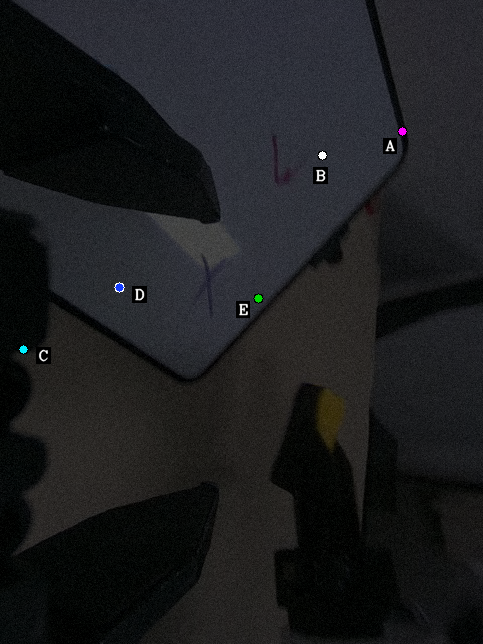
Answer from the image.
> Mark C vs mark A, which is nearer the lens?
mark C
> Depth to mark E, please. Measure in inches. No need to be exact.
9 in
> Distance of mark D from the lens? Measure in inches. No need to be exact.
7 in
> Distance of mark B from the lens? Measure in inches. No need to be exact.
8 in
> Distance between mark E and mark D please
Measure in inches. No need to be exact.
3 in
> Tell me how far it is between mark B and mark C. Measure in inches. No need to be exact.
8 in
